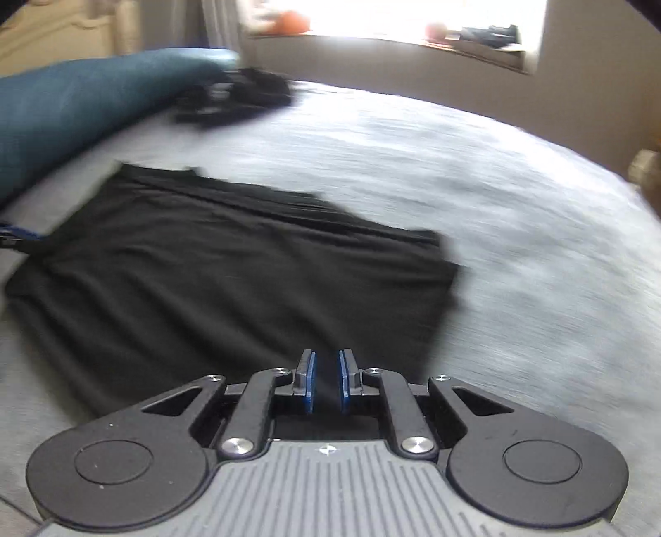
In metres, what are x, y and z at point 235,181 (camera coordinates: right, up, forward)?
(-0.113, 0.122, 0.350)

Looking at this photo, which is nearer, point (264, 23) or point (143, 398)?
point (143, 398)

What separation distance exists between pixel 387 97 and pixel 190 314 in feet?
2.30

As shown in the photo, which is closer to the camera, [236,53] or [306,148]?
[306,148]

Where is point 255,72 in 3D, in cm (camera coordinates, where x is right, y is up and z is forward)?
(-15.6, 44.9, 53.4)

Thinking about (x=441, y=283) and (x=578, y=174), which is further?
(x=578, y=174)

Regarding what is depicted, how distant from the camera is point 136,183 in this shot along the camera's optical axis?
1.125 feet

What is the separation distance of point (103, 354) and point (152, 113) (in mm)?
733

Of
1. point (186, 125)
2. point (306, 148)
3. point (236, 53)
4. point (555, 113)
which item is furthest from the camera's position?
point (236, 53)

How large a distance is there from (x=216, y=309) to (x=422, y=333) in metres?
0.15

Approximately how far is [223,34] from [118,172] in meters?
1.25

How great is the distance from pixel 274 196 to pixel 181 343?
182 millimetres

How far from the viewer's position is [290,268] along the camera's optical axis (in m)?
0.24

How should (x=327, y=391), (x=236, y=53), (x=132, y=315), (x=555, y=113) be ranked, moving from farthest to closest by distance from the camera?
(x=236, y=53)
(x=555, y=113)
(x=132, y=315)
(x=327, y=391)

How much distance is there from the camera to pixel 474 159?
42.0 cm

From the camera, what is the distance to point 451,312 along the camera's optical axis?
225 millimetres

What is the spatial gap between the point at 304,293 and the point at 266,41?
1624mm

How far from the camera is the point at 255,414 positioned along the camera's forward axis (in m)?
0.07

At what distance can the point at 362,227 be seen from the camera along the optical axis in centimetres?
27.3

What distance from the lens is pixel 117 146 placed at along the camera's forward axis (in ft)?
1.59

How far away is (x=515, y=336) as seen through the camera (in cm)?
20.8

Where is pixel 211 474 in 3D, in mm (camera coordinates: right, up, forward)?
(-23, -38, 49)

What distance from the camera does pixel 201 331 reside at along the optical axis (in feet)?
0.67
